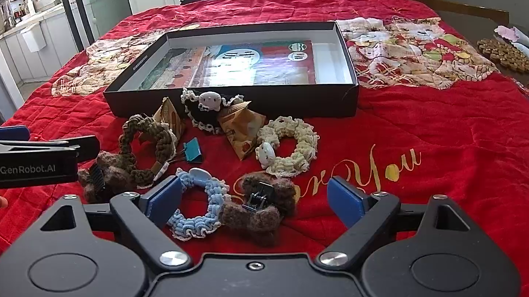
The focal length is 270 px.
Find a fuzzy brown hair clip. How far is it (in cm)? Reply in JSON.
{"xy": [269, 197], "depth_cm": 17.6}
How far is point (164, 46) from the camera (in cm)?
48.7
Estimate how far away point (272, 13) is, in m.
0.630
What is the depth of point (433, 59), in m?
0.381
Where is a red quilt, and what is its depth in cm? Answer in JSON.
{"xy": [473, 142], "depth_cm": 22.9}
